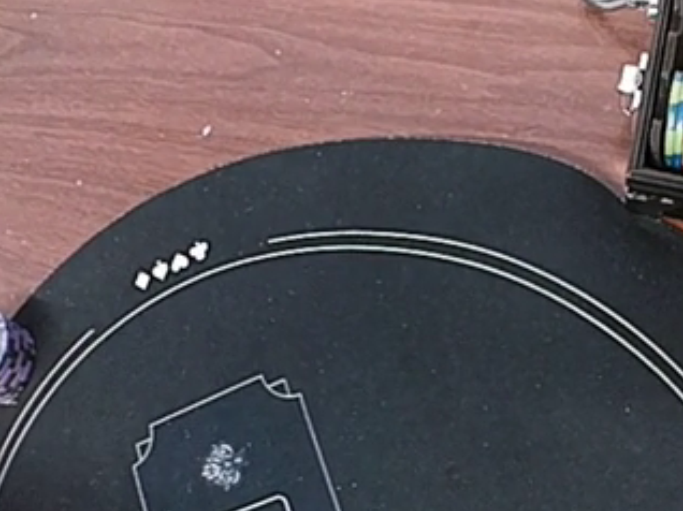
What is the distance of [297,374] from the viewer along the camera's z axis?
0.30m

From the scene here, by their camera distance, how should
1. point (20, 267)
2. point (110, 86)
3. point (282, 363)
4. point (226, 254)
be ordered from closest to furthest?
point (282, 363) < point (226, 254) < point (20, 267) < point (110, 86)

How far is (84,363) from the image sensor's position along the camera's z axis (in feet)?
1.10

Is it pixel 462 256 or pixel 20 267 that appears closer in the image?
pixel 462 256

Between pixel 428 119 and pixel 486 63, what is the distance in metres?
0.04

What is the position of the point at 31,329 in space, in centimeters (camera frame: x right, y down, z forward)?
(-16.2, 3.4, 35.6)

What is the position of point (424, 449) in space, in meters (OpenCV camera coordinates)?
(0.031, 0.074, 0.269)

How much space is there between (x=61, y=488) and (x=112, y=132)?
187mm

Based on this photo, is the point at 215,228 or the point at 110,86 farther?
the point at 110,86

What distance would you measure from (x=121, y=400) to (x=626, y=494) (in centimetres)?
22.2

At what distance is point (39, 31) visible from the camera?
44.9 centimetres

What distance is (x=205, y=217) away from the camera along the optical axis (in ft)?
1.12

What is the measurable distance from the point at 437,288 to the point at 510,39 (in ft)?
0.42

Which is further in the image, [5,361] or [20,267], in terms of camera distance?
[20,267]

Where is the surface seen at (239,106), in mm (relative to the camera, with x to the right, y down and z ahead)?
(-52, -75, 363)

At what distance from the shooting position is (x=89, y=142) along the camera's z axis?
1.283 ft

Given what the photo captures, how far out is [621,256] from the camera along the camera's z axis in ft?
0.89

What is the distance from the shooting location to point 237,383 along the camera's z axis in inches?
12.03

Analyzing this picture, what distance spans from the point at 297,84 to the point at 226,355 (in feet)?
0.45

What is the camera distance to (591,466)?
0.809 feet

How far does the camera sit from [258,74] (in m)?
0.37

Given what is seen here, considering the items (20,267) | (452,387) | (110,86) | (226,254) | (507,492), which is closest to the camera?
(507,492)

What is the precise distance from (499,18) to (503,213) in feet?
0.35
